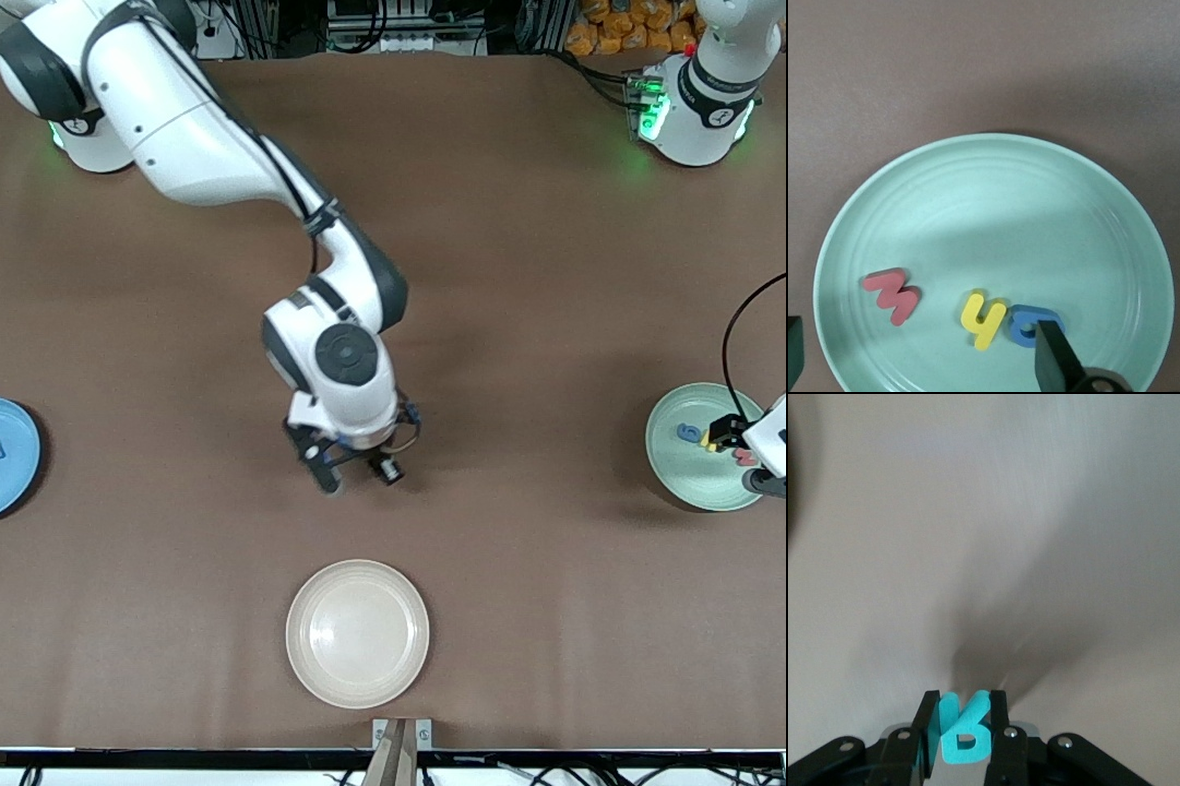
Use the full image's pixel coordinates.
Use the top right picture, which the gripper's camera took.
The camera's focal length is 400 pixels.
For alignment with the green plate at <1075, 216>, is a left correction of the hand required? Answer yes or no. no
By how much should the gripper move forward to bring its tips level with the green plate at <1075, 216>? Close to 6.7 centimeters.
